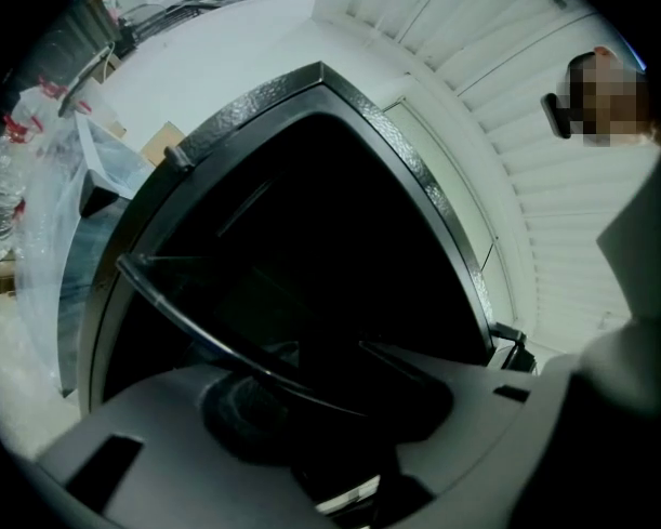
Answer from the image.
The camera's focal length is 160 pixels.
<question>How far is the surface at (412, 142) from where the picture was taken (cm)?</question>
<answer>104.8 cm</answer>
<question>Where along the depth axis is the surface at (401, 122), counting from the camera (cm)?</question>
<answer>101.9 cm</answer>
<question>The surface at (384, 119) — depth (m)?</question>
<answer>0.082 m</answer>
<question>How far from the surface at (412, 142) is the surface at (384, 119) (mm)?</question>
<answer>1449 mm</answer>
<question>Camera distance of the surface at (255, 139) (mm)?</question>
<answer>64 mm</answer>
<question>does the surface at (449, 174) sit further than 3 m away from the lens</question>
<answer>No</answer>
